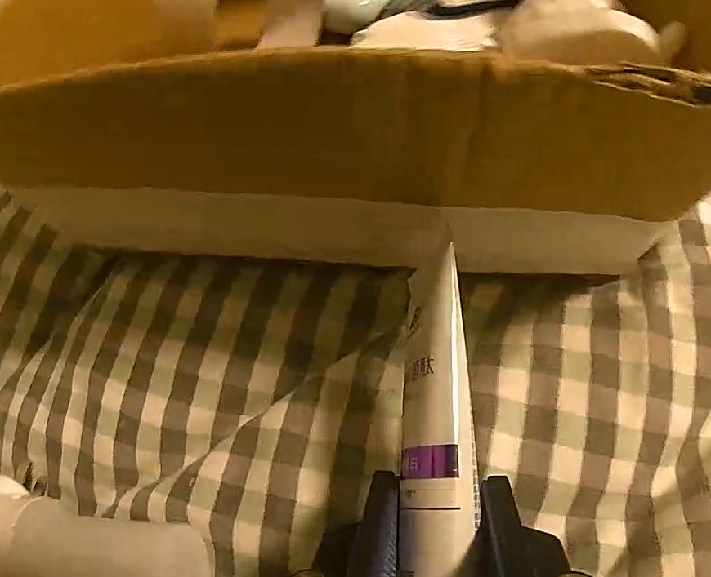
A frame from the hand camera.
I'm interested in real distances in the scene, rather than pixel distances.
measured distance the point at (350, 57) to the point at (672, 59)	9.0 cm
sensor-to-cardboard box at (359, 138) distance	9.4 cm
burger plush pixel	no burger plush in view
